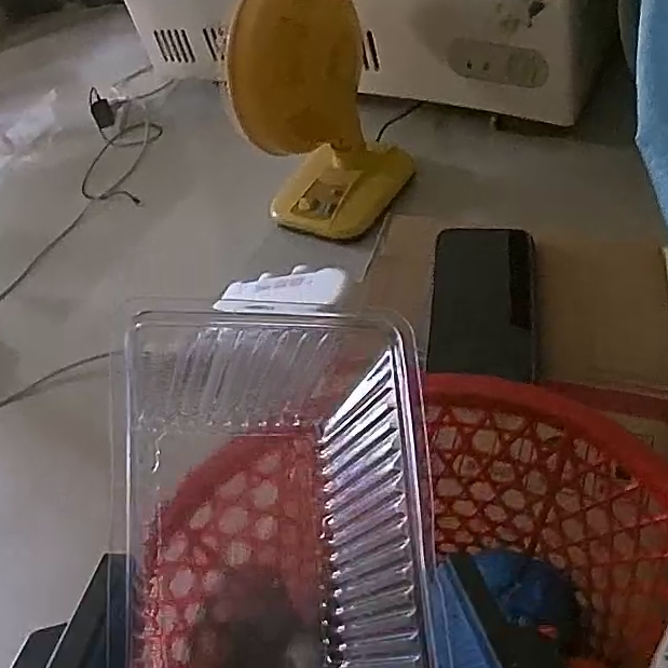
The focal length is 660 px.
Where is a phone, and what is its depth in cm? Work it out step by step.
Pixel: (486, 270)
Edges: (431, 297), (536, 307)
Size in pixels = sqrt((536 - 431)^2 + (307 - 297)^2) = 105 px
Real size ≈ 7.2 cm
Distance = focal length * real size / size in pixels = 660 * 7.2 / 105 = 45.3 cm
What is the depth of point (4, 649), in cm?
87.9
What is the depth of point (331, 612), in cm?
13.5
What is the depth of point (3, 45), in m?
2.44
